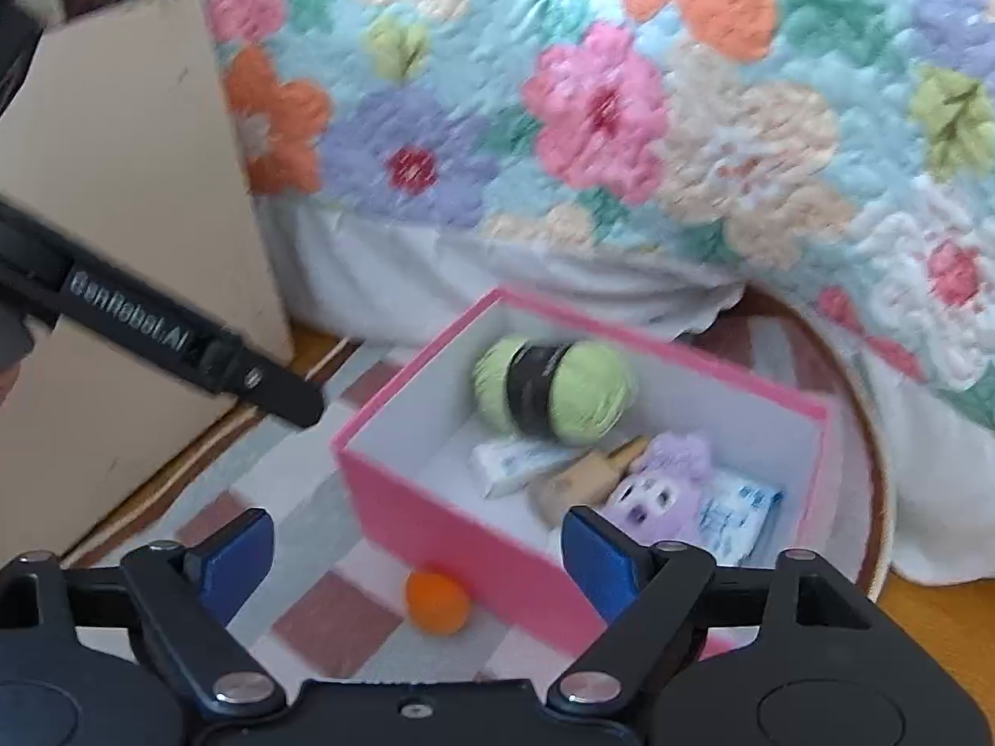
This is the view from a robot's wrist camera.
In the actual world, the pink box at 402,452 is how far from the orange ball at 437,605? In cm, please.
12.5 centimetres
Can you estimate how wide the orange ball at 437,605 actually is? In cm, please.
4.1 centimetres
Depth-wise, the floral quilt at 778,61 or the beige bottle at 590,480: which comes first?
the floral quilt
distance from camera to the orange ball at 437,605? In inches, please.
14.0 inches
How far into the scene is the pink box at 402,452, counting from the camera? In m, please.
0.440 metres
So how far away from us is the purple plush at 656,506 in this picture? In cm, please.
37.1 centimetres
